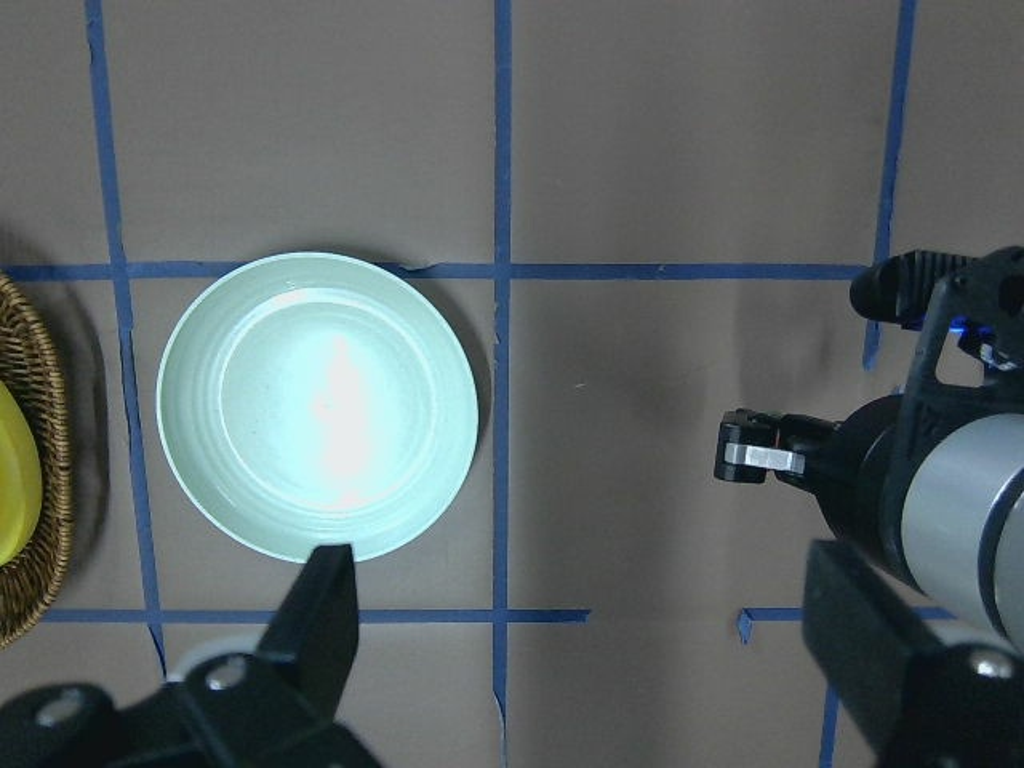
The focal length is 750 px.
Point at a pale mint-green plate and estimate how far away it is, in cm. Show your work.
Location: (317, 392)
Endpoints: (157, 407), (476, 407)
Apparent size = 476 - 157 = 319 px
Actual size ≈ 19.4 cm
Depth = focal length × actual size / apparent size = 750 × 19.4 / 319 = 45.6 cm
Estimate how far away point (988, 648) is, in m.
0.113
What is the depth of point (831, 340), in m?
0.477
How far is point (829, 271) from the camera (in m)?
0.468
